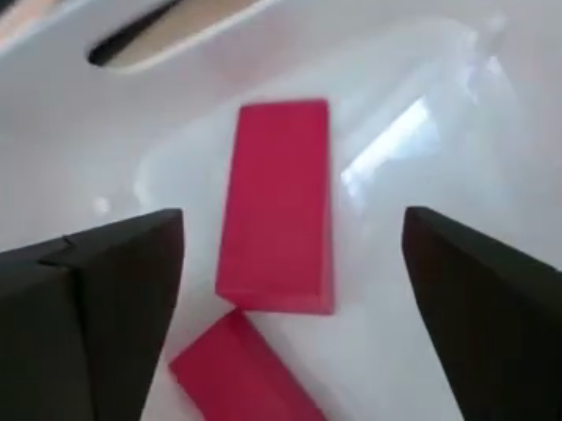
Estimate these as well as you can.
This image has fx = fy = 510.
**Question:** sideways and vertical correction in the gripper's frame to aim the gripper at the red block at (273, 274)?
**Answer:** 2 mm to the left, 32 mm down

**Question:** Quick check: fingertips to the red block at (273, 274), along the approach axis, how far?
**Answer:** 32 mm

